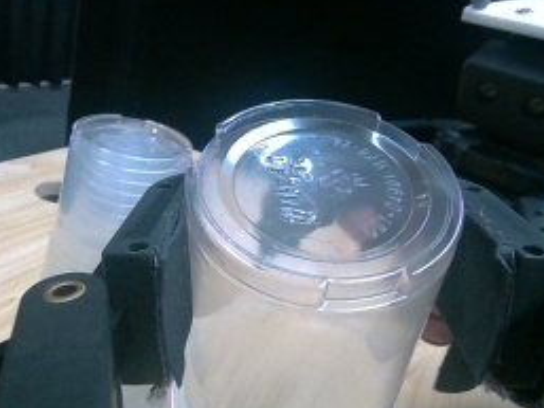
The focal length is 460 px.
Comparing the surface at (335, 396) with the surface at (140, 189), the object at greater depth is the surface at (140, 189).
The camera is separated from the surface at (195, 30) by 113.2cm.
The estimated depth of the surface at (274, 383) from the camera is 8.4cm.
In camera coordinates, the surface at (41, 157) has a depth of 54.7cm.
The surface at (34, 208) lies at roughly 45.1cm from the camera.
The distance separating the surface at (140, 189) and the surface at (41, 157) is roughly 42.9cm.
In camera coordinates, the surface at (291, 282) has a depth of 7.1cm.
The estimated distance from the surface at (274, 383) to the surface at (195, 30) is 116.2cm.
